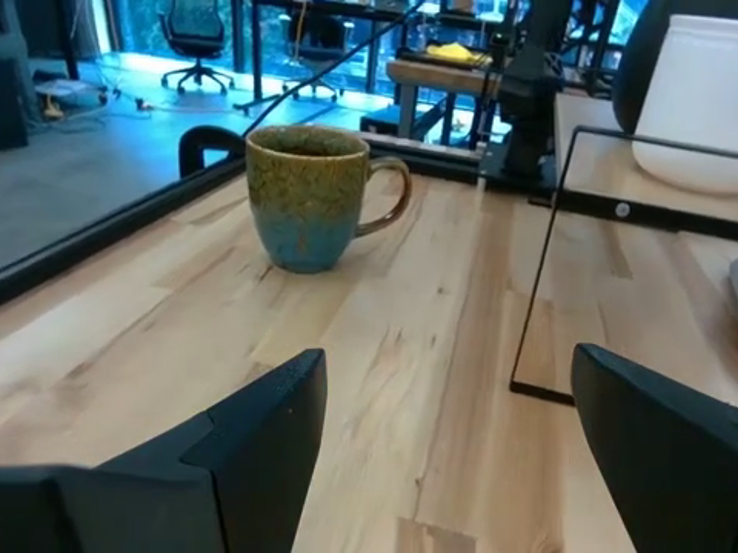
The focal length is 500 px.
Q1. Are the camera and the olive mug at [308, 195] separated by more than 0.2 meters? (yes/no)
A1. Yes

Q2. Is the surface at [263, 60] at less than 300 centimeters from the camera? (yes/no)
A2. No

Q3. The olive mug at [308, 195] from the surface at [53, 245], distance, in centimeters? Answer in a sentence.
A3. The direct distance between the olive mug at [308, 195] and the surface at [53, 245] works out to 22.6 centimeters.

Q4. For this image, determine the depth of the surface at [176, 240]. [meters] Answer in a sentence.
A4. From the viewpoint of this photo, the surface at [176, 240] is 0.499 meters away.

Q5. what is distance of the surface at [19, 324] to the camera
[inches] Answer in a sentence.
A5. The surface at [19, 324] appears at a camera distance of 14.3 inches.

